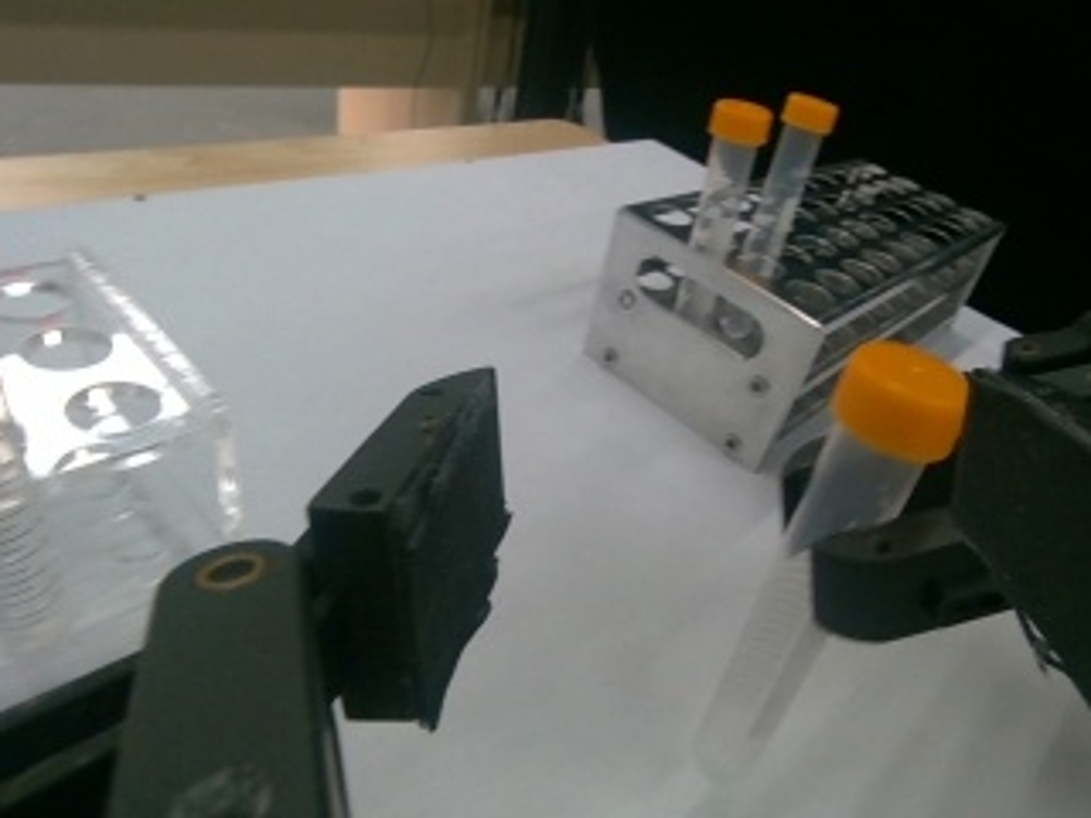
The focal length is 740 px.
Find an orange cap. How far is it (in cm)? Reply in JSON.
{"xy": [898, 403], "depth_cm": 11.4}
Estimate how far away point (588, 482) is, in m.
0.280
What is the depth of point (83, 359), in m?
0.166
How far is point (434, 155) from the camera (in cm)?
53.8
